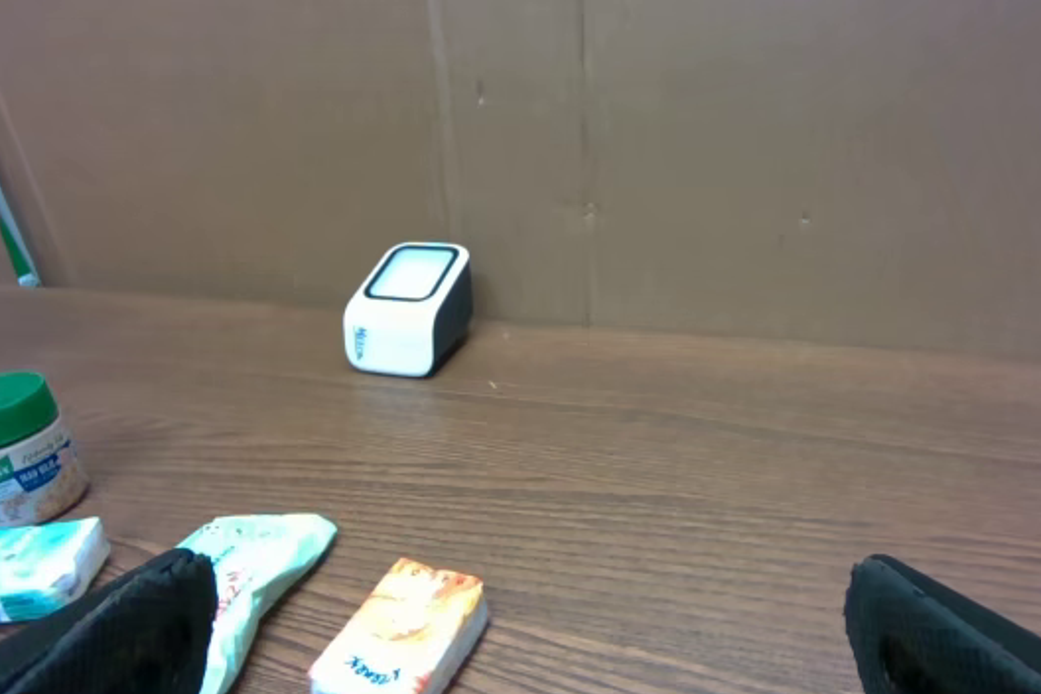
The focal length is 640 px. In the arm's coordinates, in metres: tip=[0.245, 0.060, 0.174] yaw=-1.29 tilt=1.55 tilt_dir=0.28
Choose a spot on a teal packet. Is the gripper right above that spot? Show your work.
Teal packet: at (12, 572)
Where the gripper would land: below the picture
Error right in the picture ≈ -0.285 m
Error up in the picture ≈ 0.174 m
Picture right, in the arm's axes = (cos(yaw), sin(yaw)) = (cos(-1.29), sin(-1.29)) = (0.277, -0.961)
Picture up, in the arm's axes = (-sin(yaw), cos(yaw)) = (0.961, 0.277)
Move = error right × picture right + error up × picture up = -0.285 × (0.277, -0.961) + 0.174 × (0.961, 0.277) = (0.088, 0.322) m
Goal = tip + move = (0.245, 0.060) + (0.088, 0.322) = (0.333, 0.382) m
Length of the move = √(0.088² + 0.322²) = 0.334 m
Lined up (within 0.02 m)? 0.334 ≥ 0.02, so no
